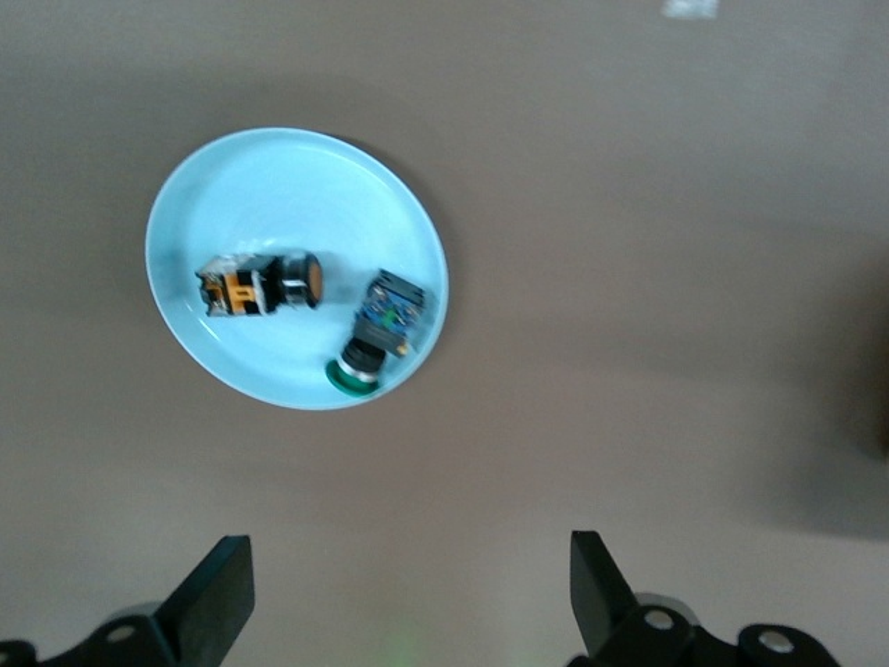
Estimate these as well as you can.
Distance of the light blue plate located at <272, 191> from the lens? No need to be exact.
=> Around 33 centimeters.
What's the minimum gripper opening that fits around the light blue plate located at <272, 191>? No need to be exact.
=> I'd estimate 19 centimeters.
